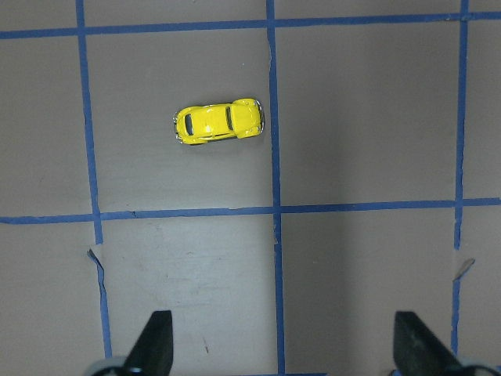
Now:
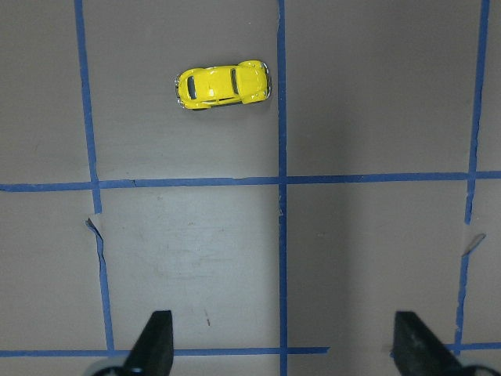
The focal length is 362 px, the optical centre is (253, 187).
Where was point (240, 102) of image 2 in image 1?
[235, 137]
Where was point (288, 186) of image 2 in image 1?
[282, 215]
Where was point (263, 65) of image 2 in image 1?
[256, 102]
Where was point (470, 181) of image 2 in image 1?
[457, 208]
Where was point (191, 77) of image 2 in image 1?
[188, 114]
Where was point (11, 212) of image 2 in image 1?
[15, 244]
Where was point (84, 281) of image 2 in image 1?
[85, 311]
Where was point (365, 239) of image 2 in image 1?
[358, 265]
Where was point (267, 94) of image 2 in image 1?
[260, 129]
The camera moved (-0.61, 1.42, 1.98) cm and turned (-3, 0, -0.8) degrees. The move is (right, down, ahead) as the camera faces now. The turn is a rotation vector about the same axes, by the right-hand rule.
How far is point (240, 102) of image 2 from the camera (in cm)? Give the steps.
Match in image 1: (235, 137)
Lens distortion: small
With the camera's turn undone = (235, 137) rotated by (3, 0, 0.8) degrees = (236, 117)
Disparity in y = 117 − 102 = 15 px
Pixels from centre = 117 − 187 = -70 px
Depth = (focal length × move down − pixels from centre × move ahead) / disparity = (362 × 1.42 − (-70) × 1.98) / 15 = (514.04 − (-138.6)) / 15 = 652.64 / 15 = 43.5 cm
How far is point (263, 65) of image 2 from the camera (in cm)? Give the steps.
Match in image 1: (256, 102)
Lens distortion: small
With the camera's turn undone = (256, 102) rotated by (3, 0, 0.8) degrees = (257, 82)
Disparity in y = 82 − 65 = 17 px
Pixels from centre = 82 − 187 = -105 px
Depth = (focal length × move down − pixels from centre × move ahead) / disparity = (362 × 1.42 − (-105) × 1.98) / 17 = (514.04 − (-207.9)) / 17 = 721.94 / 17 = 42.5 cm
